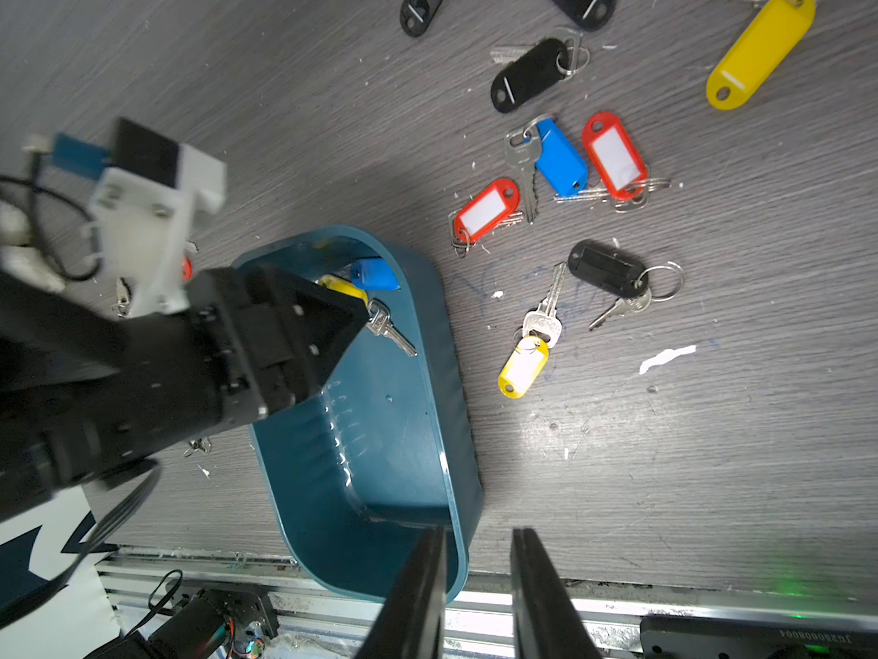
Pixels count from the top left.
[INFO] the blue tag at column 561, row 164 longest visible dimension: 0.04 m
